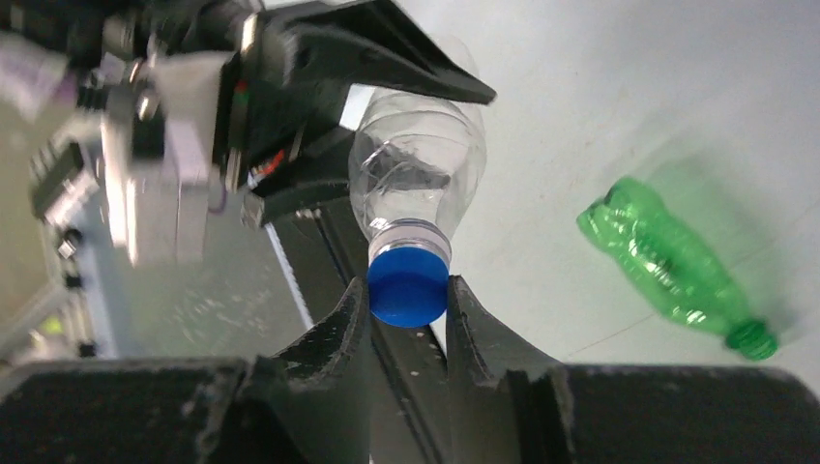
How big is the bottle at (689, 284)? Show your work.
Physical span ≈ 15.4 cm
Endpoints: (604, 197), (762, 359)
Span in the image = √((762 − 604)² + (359 − 197)²) = 226 px
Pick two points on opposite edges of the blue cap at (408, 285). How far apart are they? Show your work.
Physical span ≈ 2.8 cm
Endpoints: (408, 246), (408, 327)
Span in the image = 327 − 246 = 81 px
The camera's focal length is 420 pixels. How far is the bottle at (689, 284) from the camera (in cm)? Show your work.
Depth = focal length × physical span / span in the image = 420 × 15.4 / 226 = 28.6 cm
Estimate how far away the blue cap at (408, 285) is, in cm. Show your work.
Depth = focal length × physical span / span in the image = 420 × 2.8 / 81 = 14.5 cm
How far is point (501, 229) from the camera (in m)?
0.400
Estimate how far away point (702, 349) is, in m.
0.320
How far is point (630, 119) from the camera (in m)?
0.364
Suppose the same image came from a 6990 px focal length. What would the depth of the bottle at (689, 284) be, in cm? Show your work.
Depth = focal length × physical span / span in the image = 6990 × 15.4 / 226 = 476.3 cm
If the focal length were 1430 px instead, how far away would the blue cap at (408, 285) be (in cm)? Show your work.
Depth = focal length × physical span / span in the image = 1430 × 2.8 / 81 = 49.4 cm
